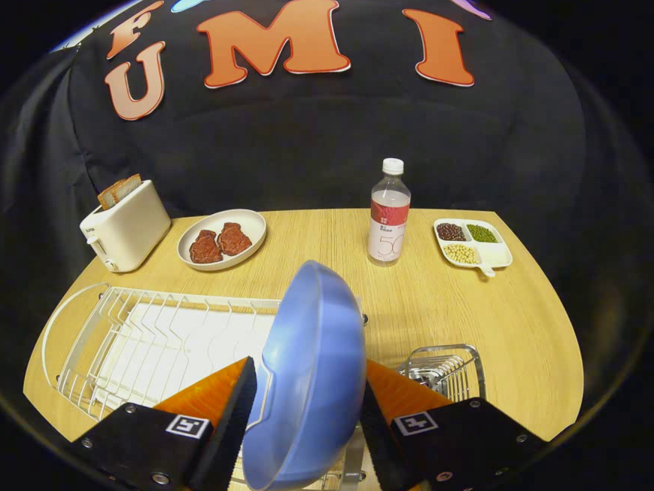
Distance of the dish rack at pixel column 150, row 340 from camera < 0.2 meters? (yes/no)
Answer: no
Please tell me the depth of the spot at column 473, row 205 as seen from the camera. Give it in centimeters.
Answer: 60.0 centimeters
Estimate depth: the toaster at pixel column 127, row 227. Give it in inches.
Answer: 15.1 inches
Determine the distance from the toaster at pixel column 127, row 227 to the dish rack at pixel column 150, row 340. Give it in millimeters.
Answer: 281 millimeters
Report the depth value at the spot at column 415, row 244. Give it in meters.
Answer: 0.440 meters
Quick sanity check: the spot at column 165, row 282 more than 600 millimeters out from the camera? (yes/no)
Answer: no
